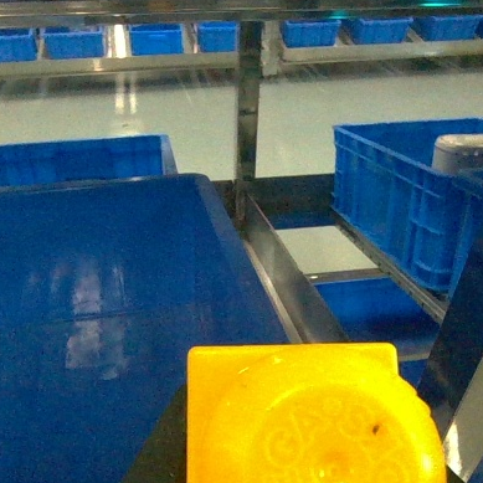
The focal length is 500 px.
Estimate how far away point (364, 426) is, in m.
0.06
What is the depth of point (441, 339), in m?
0.29
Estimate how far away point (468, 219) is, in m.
0.59
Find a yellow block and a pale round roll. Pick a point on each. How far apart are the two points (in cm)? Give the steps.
Yellow block: at (313, 463), depth ≈ 6.1 cm
Pale round roll: at (469, 152), depth ≈ 83.2 cm
Gap in the image plane ≈ 47.4 cm
Depth gap = 83.2 − 6.1 = 77.1 cm
Distance = √(gap in the image plane² + depth gap²) = √(47.4² + 77.1²) = 90.5 cm
